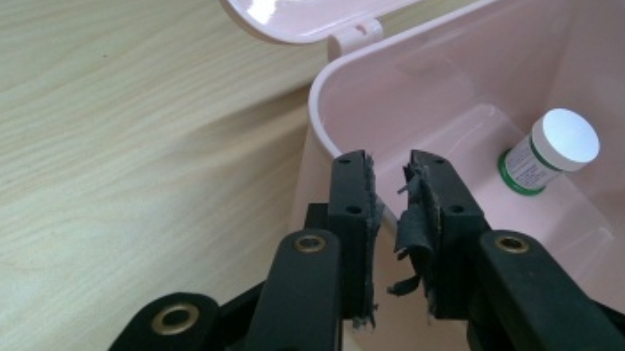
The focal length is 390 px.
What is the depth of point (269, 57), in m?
0.289
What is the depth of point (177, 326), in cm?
5.7
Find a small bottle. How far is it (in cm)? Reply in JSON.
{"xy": [560, 148], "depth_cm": 23.2}
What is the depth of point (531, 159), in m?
0.250
